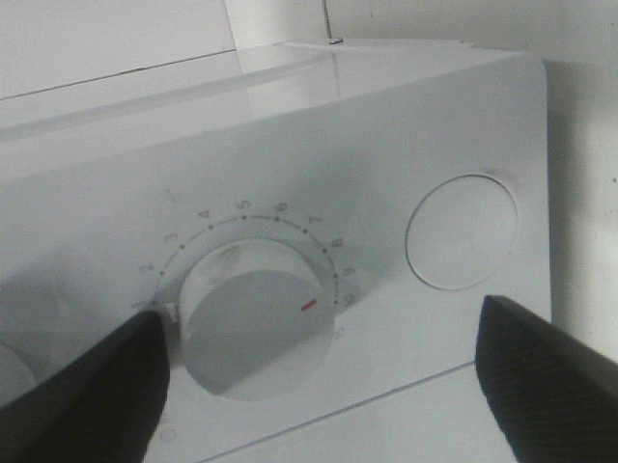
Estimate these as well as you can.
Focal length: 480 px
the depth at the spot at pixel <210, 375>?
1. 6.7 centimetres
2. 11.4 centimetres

2

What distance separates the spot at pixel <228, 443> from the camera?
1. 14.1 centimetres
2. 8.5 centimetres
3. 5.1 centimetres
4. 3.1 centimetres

1

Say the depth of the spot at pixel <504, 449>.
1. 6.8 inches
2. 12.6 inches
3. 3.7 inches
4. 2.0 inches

1

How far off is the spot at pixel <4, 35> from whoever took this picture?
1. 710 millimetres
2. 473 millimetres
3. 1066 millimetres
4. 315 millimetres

1

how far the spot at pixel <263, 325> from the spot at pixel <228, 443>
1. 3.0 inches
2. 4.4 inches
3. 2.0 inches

3

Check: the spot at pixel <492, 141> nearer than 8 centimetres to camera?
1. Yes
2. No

2

